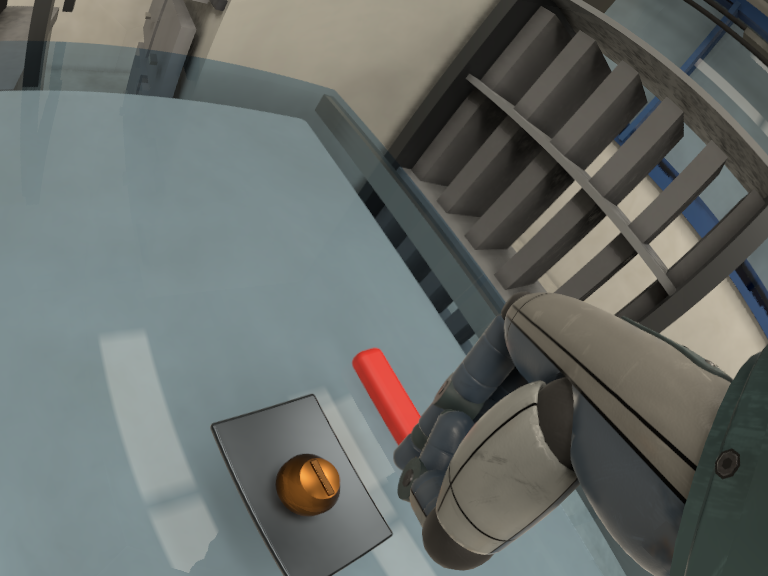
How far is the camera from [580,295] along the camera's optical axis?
0.938 meters

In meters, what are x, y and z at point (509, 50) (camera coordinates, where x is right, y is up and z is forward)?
(0.389, 0.736, 0.978)

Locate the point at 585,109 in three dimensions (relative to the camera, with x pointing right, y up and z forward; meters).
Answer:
(0.548, 0.485, 0.857)

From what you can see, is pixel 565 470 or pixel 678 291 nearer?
pixel 565 470

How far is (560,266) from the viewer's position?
3.379m

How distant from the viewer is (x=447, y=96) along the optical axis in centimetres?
107.3

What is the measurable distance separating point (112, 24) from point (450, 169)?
2.292 meters

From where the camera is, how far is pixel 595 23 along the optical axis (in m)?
0.784

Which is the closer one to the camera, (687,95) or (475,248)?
(687,95)

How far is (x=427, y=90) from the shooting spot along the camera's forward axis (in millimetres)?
1112

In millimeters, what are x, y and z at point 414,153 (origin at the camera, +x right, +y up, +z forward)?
(104, 458, 1240)

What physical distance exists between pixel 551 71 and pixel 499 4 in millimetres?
258

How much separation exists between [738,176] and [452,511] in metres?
1.291

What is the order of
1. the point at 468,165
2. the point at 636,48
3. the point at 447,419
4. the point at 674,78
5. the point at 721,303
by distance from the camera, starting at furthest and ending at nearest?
1. the point at 721,303
2. the point at 468,165
3. the point at 636,48
4. the point at 674,78
5. the point at 447,419

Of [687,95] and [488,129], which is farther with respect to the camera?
[488,129]

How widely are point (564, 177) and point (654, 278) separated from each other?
8.159 ft

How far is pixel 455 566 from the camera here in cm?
8.2

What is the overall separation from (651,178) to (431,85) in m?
2.681

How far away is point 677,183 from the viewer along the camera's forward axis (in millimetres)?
719

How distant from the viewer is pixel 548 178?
3.275 ft

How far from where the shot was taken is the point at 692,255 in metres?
0.713

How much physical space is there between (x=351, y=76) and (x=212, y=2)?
0.432 m

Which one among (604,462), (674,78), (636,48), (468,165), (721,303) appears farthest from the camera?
(721,303)
